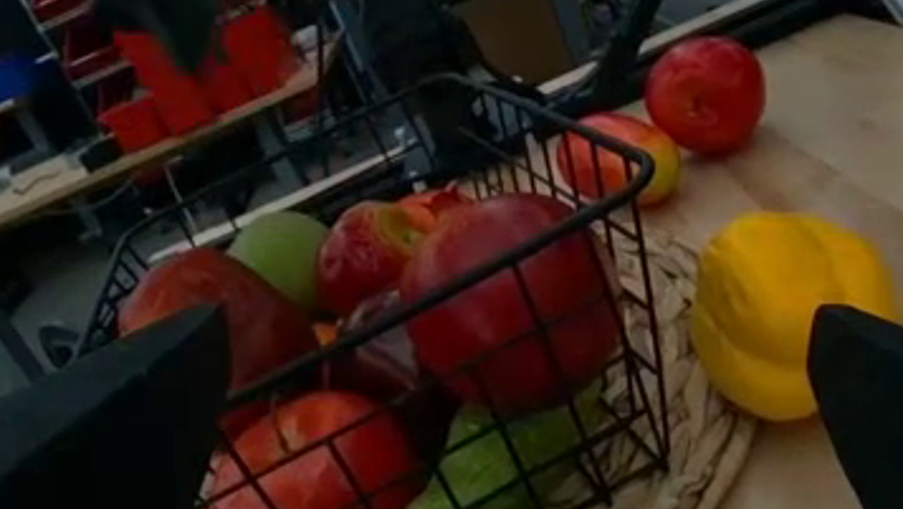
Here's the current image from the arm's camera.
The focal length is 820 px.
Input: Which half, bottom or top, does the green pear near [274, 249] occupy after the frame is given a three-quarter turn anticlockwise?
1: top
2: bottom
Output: 1
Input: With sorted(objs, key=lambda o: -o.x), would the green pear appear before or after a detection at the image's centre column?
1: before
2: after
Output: 2
